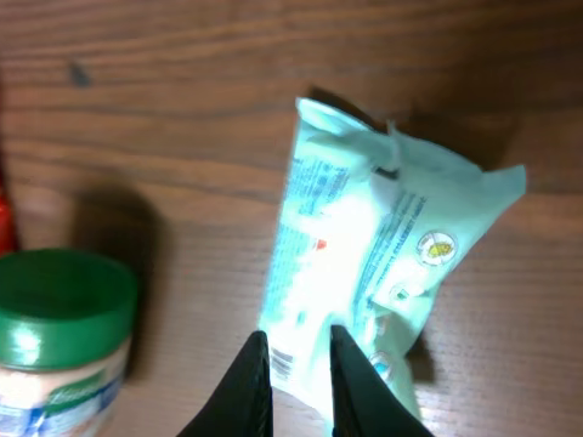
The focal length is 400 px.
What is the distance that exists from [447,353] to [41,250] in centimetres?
19.7

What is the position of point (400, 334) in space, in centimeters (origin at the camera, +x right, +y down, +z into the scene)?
(4.2, 4.4, 15.1)

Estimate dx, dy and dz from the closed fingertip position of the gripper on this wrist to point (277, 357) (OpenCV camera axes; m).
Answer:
(-0.005, 0.022, 0.066)

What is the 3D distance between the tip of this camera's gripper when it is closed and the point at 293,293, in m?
0.058

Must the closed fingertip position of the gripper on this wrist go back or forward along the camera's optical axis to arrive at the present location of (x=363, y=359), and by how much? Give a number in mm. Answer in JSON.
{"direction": "back", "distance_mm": 18}

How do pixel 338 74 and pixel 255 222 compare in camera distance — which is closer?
pixel 338 74

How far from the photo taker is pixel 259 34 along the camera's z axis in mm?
160

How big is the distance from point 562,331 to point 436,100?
3.91 inches

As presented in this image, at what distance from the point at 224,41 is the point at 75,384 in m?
0.159

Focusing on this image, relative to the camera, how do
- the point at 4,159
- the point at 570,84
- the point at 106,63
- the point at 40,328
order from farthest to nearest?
the point at 4,159 > the point at 106,63 > the point at 40,328 > the point at 570,84

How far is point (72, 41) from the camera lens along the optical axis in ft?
0.621

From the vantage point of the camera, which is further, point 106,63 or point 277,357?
point 106,63

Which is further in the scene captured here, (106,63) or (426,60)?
(106,63)

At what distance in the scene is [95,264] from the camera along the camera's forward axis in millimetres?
200

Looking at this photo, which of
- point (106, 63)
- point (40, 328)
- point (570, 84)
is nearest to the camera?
point (570, 84)

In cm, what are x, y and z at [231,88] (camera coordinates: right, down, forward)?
(-2.6, -5.6, 16.9)

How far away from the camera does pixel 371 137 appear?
149 mm

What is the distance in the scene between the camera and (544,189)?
0.459 feet

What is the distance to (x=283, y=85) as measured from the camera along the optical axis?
0.161m

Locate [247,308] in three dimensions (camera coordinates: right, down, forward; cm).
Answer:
(-2.1, 4.4, 19.0)

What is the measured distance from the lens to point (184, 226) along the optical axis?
19.1 cm

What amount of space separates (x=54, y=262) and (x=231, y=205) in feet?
0.305

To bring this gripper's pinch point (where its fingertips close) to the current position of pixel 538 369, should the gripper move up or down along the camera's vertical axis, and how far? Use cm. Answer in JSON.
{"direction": "down", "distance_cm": 2.5}

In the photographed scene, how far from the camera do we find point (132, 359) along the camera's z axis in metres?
0.222

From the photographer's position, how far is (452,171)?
135 mm

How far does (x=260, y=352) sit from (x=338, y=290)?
69mm
